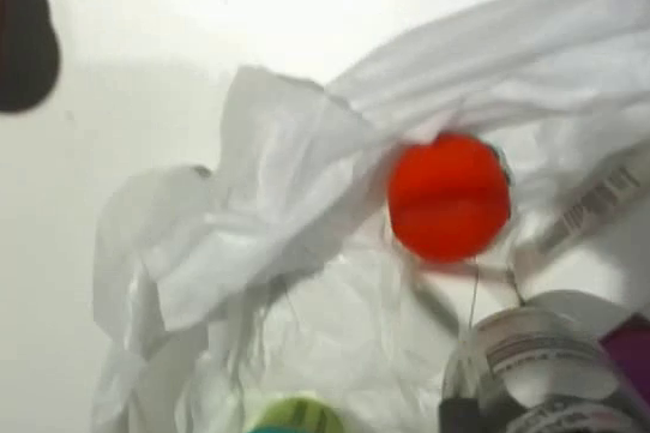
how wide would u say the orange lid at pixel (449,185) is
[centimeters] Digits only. 4.2
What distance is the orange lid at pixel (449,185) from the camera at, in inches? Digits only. 11.7
